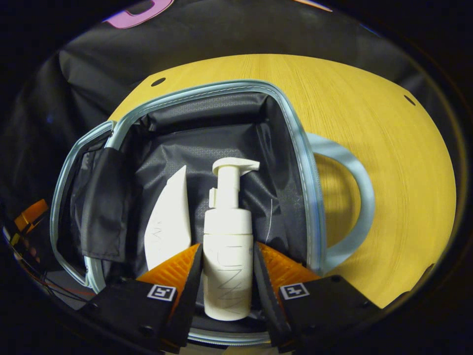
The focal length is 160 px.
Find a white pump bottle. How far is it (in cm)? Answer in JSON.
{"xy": [227, 242], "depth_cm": 11.3}
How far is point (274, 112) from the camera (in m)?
0.15
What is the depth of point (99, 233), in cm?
12.6
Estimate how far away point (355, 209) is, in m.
0.16
